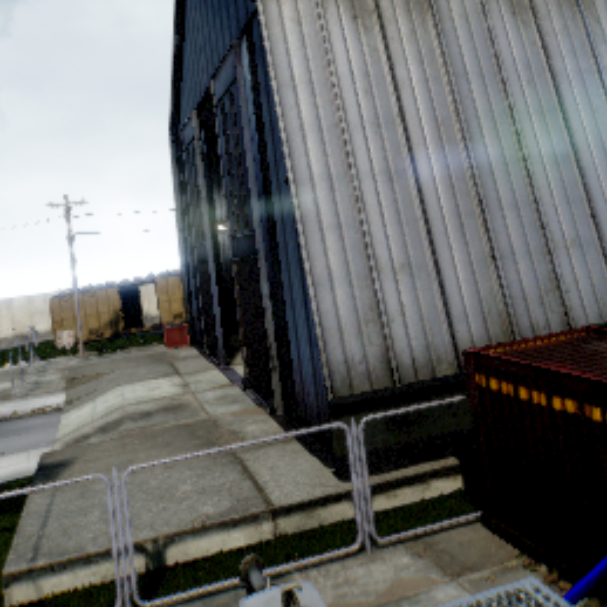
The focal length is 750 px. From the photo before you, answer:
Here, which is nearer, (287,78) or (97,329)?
(287,78)

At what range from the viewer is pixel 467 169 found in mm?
16915

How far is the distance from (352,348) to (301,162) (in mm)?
4097

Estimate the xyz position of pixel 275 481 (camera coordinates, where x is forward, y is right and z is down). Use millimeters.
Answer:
(15824, -490, 3405)

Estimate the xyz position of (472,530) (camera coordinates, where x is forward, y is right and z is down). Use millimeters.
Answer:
(13251, 2902, 3713)

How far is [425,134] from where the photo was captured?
663 inches

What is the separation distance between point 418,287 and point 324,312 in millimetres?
2168

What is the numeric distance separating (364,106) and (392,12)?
2720 millimetres

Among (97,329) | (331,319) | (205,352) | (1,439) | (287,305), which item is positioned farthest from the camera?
(97,329)

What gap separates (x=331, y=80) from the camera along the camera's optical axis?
54.4ft

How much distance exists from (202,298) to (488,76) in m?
20.3

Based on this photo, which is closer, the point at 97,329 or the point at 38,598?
the point at 38,598

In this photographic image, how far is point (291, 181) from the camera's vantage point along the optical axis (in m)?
15.8

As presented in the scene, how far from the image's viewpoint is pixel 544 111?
58.0 ft

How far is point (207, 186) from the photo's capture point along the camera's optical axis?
3371 centimetres

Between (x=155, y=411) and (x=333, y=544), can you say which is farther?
(x=155, y=411)

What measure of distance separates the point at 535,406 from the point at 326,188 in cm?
702

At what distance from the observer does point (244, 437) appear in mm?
19708

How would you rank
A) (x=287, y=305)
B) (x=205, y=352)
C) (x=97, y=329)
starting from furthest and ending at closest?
(x=97, y=329)
(x=205, y=352)
(x=287, y=305)

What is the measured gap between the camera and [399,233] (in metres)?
16.3

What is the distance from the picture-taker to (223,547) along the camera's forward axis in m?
14.1

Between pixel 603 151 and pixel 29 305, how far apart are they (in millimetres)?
49442

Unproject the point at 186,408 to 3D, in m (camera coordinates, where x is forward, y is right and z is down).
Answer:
(24.22, -3.50, 3.02)
